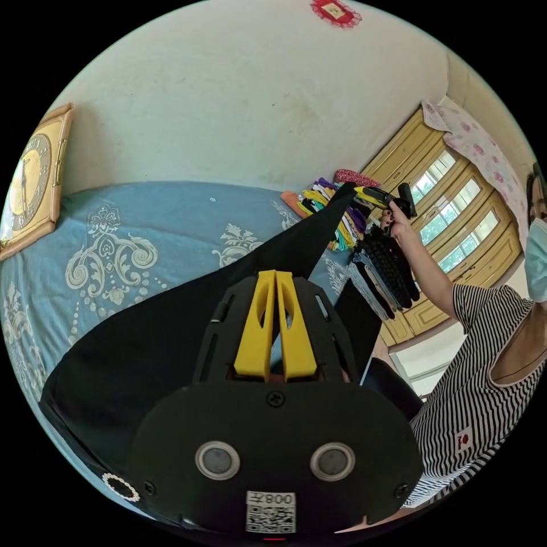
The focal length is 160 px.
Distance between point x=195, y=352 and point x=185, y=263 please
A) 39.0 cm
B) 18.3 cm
B
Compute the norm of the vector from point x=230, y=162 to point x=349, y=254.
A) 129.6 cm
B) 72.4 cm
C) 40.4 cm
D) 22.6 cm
B
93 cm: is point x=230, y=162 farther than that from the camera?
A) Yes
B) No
B
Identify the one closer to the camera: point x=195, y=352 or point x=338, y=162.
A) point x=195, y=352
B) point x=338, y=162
A
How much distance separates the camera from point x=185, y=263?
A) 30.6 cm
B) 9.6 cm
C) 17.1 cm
A
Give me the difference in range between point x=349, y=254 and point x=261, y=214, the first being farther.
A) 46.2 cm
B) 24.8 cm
B
